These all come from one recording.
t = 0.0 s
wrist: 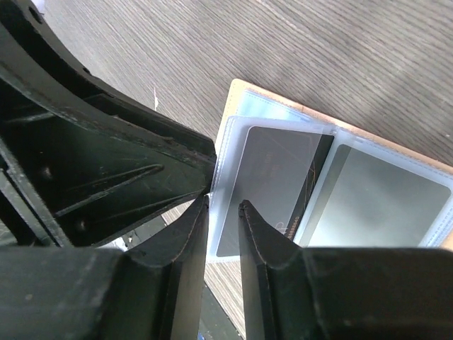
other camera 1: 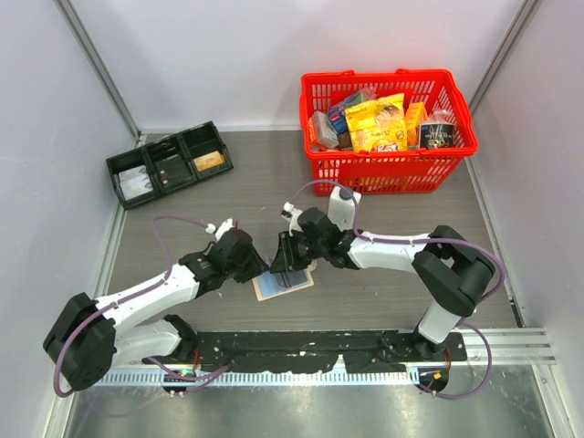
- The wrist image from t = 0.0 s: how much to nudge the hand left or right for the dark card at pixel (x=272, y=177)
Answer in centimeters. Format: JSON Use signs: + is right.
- {"right_cm": 2.7}
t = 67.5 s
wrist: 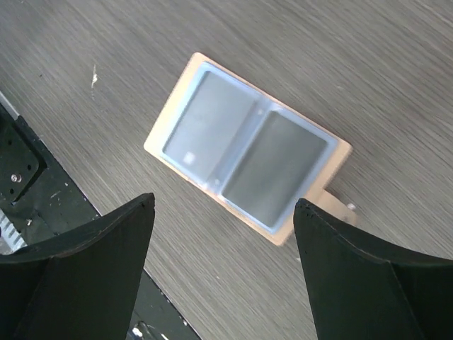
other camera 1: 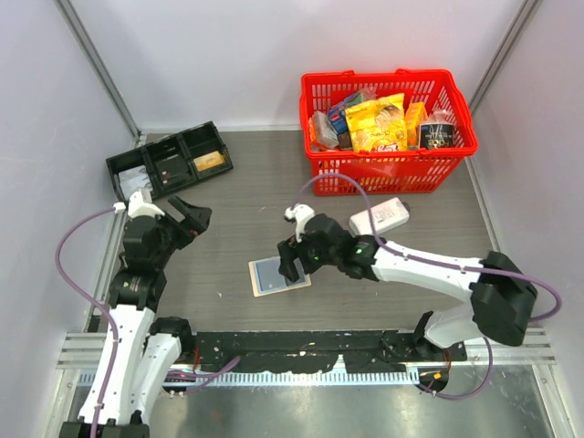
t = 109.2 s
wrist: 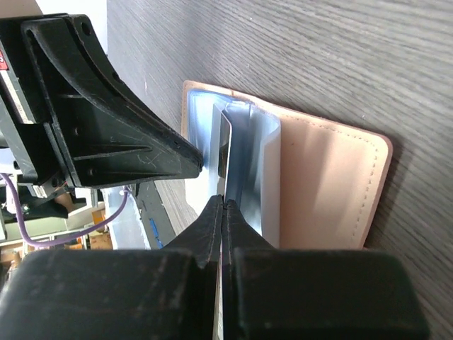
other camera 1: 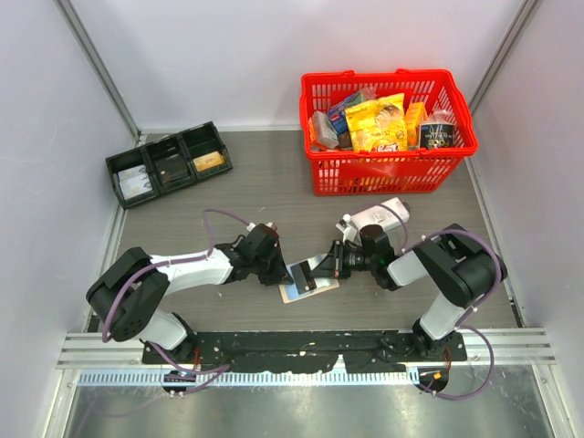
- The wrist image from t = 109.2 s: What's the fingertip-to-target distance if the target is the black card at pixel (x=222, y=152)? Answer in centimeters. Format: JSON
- {"result_cm": 2.9}
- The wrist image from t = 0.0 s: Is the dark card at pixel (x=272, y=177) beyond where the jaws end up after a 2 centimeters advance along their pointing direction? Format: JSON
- {"result": false}
